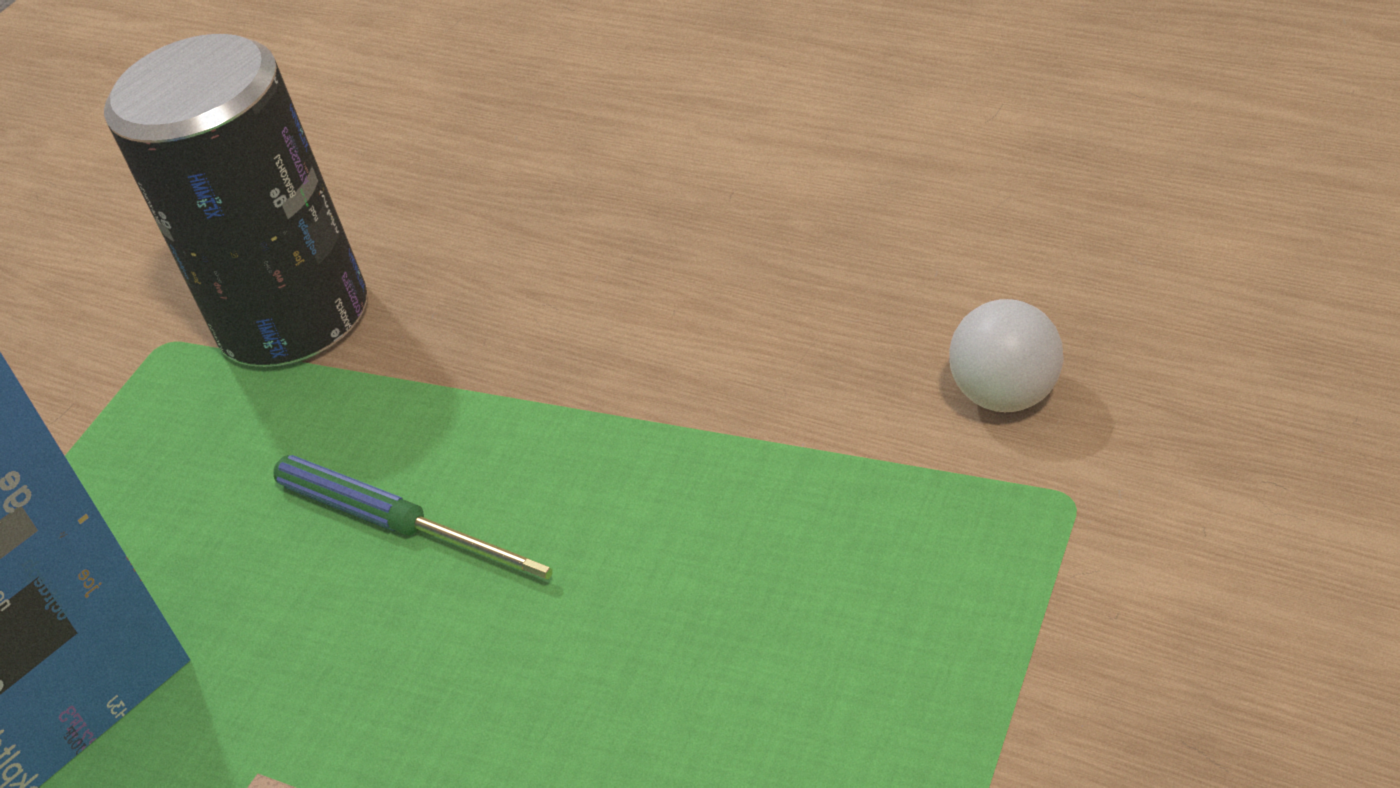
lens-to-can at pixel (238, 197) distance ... 65.1 cm
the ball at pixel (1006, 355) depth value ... 59.7 cm
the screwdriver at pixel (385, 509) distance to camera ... 62.7 cm
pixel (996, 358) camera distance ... 59.8 cm
